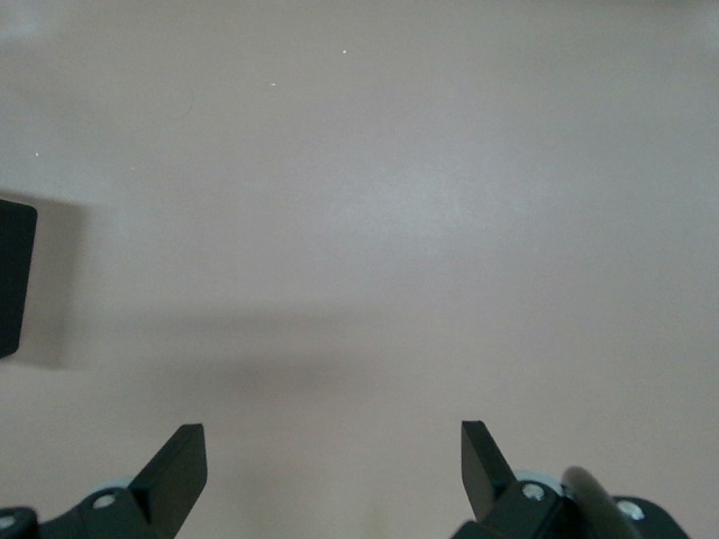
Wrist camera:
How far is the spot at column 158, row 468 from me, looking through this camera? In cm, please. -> 12 centimetres
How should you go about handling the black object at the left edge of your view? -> Move the camera left to see all of it first, then approach slowly and grip it gently by its sides.
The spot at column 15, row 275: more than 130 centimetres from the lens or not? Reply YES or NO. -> NO
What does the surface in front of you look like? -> A plain, smooth, greyish surface
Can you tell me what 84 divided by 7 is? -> It's 12
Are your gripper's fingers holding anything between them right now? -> No, there is nothing between the fingers.
